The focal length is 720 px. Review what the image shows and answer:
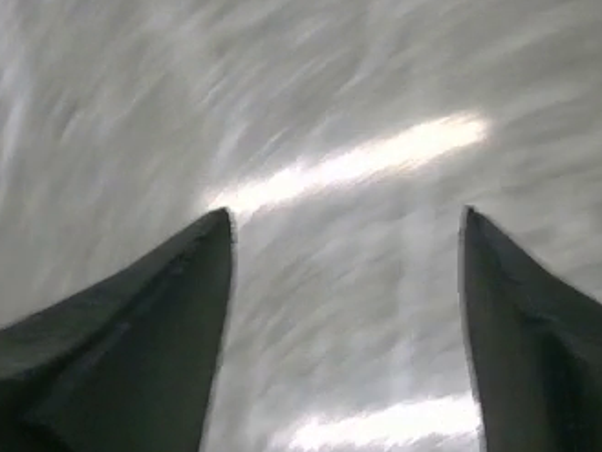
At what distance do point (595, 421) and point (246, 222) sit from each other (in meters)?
0.314

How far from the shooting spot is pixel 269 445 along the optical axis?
0.378m

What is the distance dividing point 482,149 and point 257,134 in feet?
0.377

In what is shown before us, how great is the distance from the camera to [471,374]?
0.325m

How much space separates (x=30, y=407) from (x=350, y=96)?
0.283m

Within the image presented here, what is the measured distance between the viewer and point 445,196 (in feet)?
1.054

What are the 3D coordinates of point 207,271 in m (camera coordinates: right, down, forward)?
(-0.017, 0.008, 0.135)

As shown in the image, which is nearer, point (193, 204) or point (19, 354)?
point (19, 354)

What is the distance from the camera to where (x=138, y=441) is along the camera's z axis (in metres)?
0.099

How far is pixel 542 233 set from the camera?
0.995ft

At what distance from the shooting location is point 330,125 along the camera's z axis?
1.128 ft

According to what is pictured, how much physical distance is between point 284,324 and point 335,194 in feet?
0.233

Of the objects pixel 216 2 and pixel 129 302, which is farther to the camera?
pixel 216 2

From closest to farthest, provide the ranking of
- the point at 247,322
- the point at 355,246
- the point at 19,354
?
the point at 19,354 < the point at 355,246 < the point at 247,322

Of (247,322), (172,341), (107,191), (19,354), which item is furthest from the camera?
(107,191)

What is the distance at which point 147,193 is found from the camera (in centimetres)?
39.8

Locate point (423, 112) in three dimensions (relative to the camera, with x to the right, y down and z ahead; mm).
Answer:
(56, -52, 322)

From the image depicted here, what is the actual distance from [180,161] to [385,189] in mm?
116

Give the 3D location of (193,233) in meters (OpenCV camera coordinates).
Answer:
(-0.020, 0.001, 0.136)

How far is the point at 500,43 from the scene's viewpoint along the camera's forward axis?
0.302 m

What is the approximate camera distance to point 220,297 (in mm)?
145

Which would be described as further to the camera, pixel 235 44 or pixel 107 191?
pixel 107 191

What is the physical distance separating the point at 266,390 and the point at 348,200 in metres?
0.107
